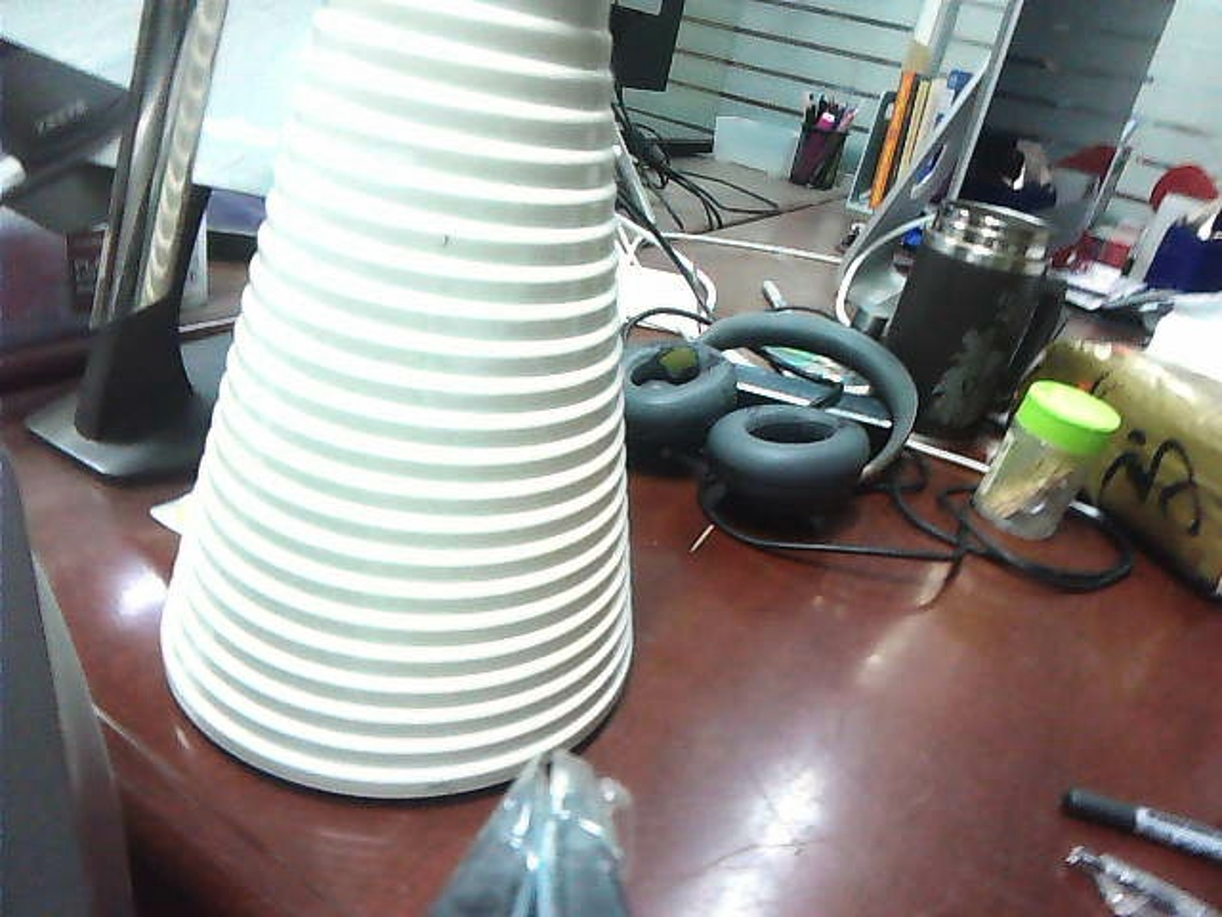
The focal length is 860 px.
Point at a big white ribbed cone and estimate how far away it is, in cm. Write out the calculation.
Pixel: (422, 423)
Edges: (218, 400), (623, 400)
Size in the image = 623 - 218 = 405 px
Real size ≈ 12.2 cm
Depth = focal length · real size / size in the image = 860 · 12.2 / 405 = 25.9 cm
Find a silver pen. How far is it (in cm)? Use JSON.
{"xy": [1137, 885], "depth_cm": 29.0}
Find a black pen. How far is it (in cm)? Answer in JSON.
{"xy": [1146, 824], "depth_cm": 30.7}
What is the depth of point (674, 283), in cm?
81.1
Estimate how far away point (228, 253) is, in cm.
68.1
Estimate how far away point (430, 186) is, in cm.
22.0
